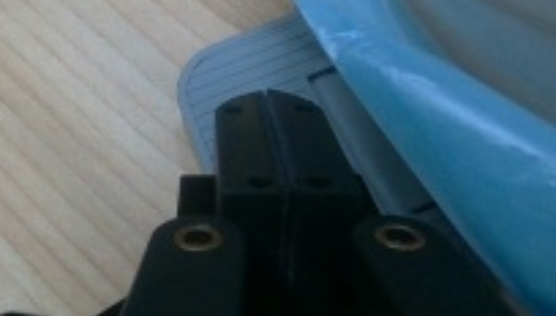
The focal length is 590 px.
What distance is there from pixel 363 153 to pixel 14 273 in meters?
0.069

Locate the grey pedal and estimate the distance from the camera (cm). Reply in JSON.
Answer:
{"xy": [268, 72], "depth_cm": 11.7}

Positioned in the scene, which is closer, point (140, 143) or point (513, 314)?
point (513, 314)

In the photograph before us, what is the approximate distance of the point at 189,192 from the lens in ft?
0.293

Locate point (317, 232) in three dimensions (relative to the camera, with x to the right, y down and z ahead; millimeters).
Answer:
(5, 10, 79)

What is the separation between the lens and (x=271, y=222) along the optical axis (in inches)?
3.06

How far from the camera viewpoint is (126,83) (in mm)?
134

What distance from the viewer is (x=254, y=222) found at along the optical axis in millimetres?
77

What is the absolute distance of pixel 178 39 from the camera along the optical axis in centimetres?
14.3

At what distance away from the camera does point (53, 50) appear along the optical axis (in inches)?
5.34

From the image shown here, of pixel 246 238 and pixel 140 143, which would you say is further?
pixel 140 143

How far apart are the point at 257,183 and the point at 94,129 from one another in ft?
0.201

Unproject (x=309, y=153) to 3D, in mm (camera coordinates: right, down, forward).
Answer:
(4, -1, 85)

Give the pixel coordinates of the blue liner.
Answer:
(445, 132)

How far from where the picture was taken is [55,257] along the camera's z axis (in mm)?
113

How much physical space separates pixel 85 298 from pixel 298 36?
0.221 ft

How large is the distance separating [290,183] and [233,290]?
0.020m

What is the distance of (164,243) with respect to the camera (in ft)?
0.227
